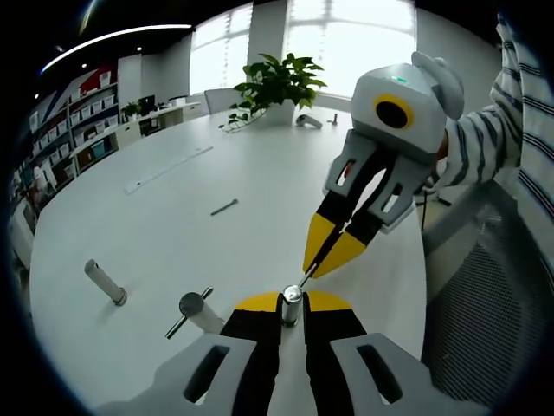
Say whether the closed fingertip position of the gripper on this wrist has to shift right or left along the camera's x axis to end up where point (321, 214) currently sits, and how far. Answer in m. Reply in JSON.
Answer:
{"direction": "right", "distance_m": 0.022}

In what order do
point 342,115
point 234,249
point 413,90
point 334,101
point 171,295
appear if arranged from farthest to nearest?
1. point 334,101
2. point 342,115
3. point 234,249
4. point 171,295
5. point 413,90

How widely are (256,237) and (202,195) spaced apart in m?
0.148

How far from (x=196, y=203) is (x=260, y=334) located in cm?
27.8

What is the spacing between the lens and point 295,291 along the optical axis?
0.120 metres

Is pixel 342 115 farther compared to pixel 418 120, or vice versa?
pixel 342 115

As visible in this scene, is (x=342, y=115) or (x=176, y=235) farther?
(x=342, y=115)

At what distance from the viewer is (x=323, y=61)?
183.4 cm

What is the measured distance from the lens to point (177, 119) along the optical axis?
2.492 metres

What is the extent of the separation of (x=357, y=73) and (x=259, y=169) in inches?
93.32

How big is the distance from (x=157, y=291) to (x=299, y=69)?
919 mm

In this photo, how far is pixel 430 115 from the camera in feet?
0.250

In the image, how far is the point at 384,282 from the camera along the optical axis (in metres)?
0.197

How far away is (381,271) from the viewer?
210 mm

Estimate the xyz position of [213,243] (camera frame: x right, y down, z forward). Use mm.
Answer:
(-102, 41, 228)

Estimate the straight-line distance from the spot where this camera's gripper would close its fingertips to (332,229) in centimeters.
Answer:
5.9

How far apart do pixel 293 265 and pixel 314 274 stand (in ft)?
0.244

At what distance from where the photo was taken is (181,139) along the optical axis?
0.603m

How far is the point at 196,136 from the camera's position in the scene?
623 mm

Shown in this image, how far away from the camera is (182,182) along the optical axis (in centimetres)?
34.3

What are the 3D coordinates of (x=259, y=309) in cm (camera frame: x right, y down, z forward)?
(-1.6, 5.1, 8.6)

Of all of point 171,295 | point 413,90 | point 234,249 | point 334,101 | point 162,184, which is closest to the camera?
point 413,90

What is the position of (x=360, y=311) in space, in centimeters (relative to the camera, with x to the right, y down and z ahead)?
(7.6, 10.7, 16.8)

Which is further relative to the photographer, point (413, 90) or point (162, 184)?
point (162, 184)

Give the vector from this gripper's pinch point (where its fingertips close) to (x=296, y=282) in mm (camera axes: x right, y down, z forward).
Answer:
(4, 19, 79)

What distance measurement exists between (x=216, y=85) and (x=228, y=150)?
3.490 meters

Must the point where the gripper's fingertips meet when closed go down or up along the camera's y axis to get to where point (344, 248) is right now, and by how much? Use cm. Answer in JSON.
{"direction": "up", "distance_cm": 3.2}
